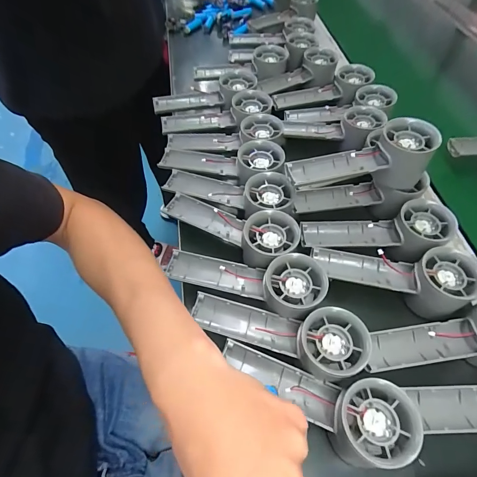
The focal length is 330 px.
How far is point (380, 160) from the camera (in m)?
0.337
